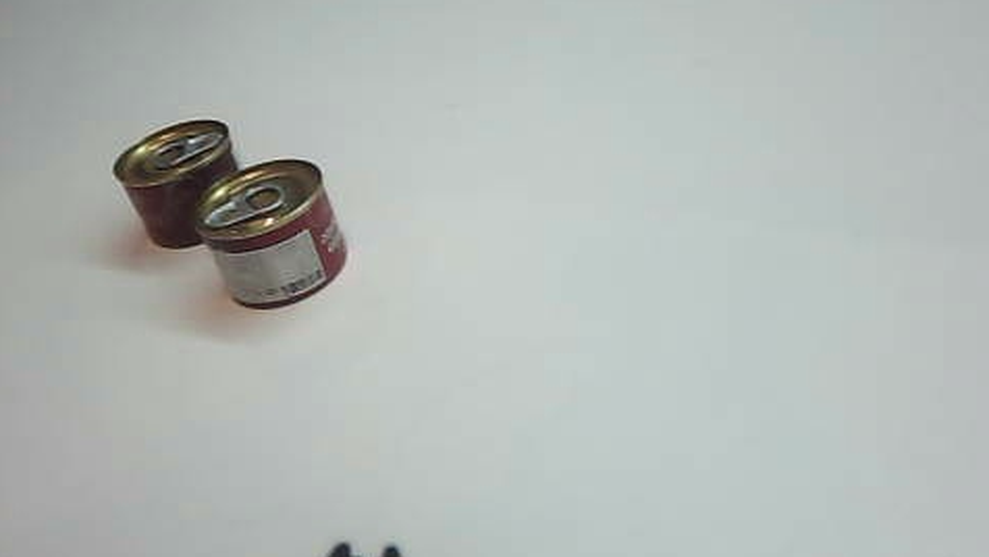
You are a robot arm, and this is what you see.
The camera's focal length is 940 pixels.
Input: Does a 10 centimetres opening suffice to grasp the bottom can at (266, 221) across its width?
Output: Yes
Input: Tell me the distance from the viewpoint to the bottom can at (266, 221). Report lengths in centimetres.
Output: Roughly 36.5 centimetres
